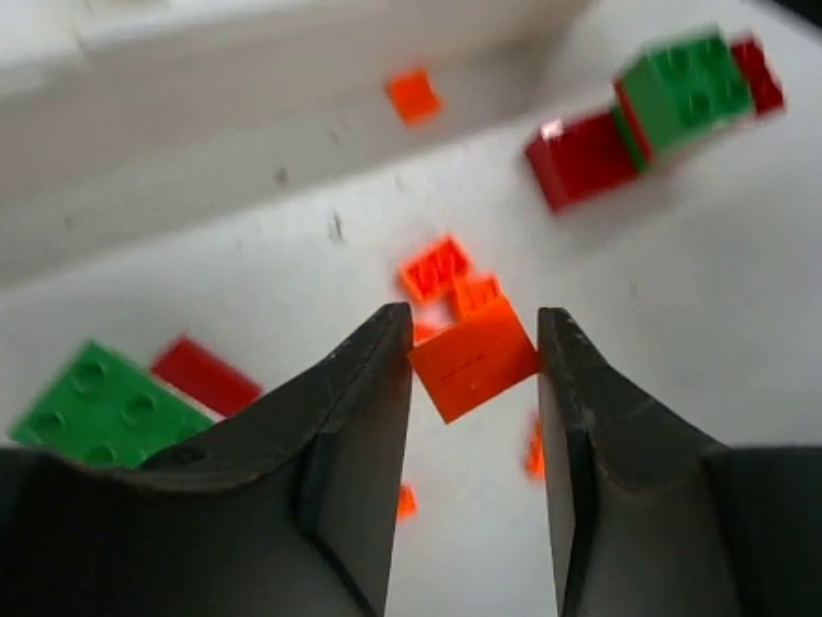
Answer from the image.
Sliding the orange square at pixel [483, 355] toward the green brick at pixel [686, 88]? Push it left or right, as the camera sees it?
=> right
Which direction, left or right, would the orange square at pixel [483, 355] need to go to end up on the other side of the green brick at pixel [686, 88] as seen by the camera?
=> right
To make 'the green brick at pixel [686, 88] is ___ the camera than the orange square at pixel [483, 355]' true, which would you put in the blank, closer to or farther from?
=> farther from
To bring the camera into contact with one of the green brick at pixel [686, 88] or the orange square at pixel [483, 355], which needs less travel?
=> the orange square
